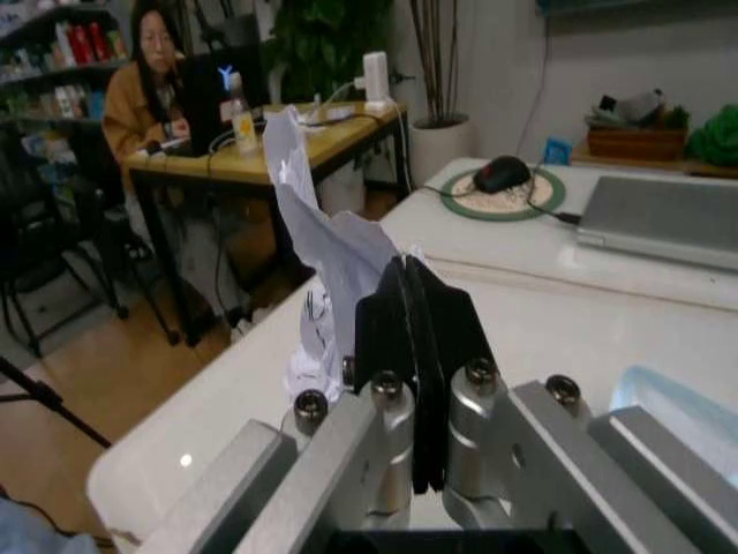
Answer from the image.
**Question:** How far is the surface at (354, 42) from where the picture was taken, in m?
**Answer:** 2.26 meters

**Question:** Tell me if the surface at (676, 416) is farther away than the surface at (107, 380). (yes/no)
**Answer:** no

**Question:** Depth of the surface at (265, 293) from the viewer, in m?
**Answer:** 2.15 meters

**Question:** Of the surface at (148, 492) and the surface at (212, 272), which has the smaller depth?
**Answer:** the surface at (148, 492)

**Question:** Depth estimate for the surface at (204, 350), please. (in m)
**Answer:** 1.81 meters

